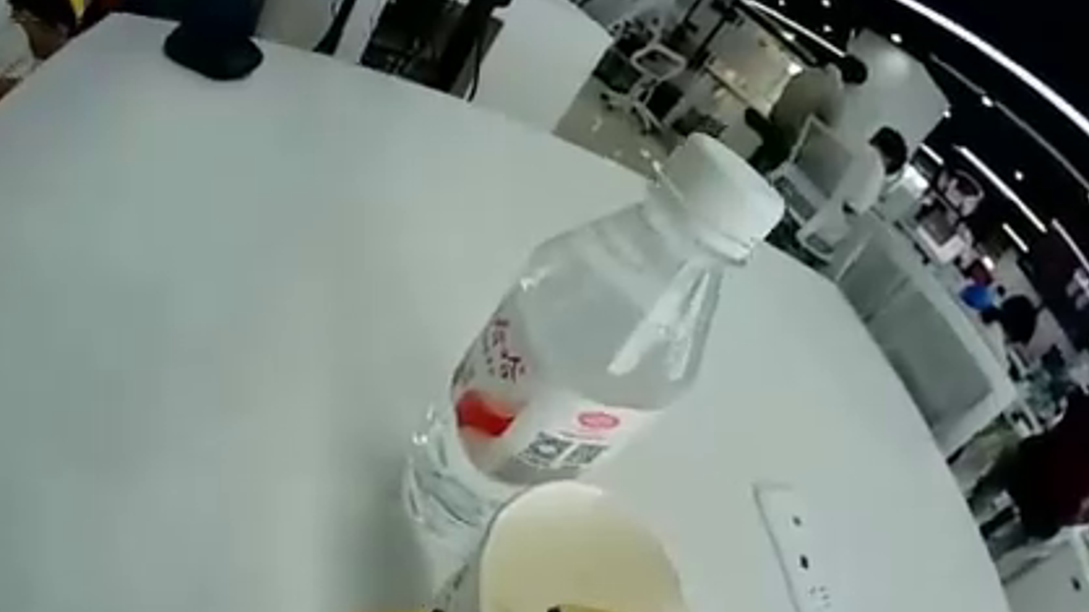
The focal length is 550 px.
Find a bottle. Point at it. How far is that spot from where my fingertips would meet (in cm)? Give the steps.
Where the fingertips would meet: pixel (529, 592), depth ≈ 12.8 cm
Bottle: pixel (590, 342), depth ≈ 16.5 cm
Ahead = object depth - fingertip depth = 16.5 - 12.8 = 3.7 cm
Right of the fingertips ≈ 2.1 cm
Down from the fingertips ≈ -6.3 cm
Distance = sqrt(ahead^2 + right^2 + down^2) = sqrt(3.7^2 + 2.1^2 + (-6.3)^2) = 7.6 cm
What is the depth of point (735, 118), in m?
3.600
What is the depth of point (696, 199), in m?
0.141
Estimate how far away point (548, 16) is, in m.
1.728
